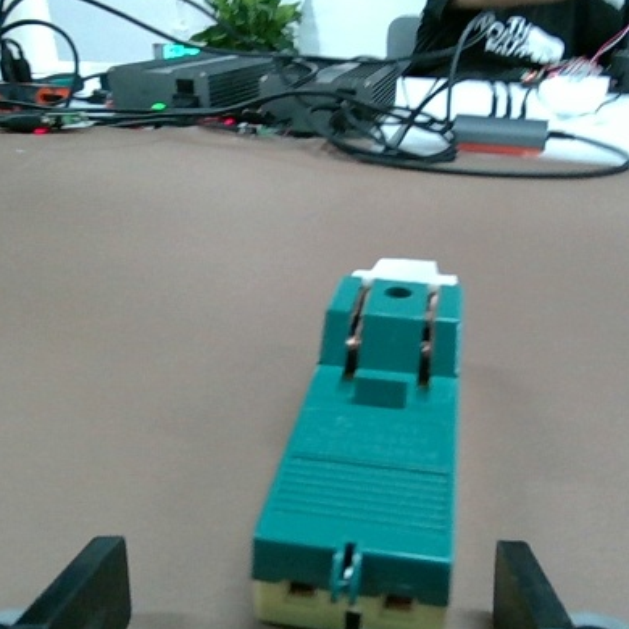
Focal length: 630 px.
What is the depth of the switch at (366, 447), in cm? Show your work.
Physical size ≈ 4.3 cm
Endpoints: (288, 440), (456, 457)
Size in the image = √((456 - 288)² + (457 - 440)²) = 169 px
Distance from the camera = focal length · physical size / size in the image = 630 · 4.3 / 169 = 16.0 cm
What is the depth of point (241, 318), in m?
0.285
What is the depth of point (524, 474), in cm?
19.6
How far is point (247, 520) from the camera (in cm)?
17.6
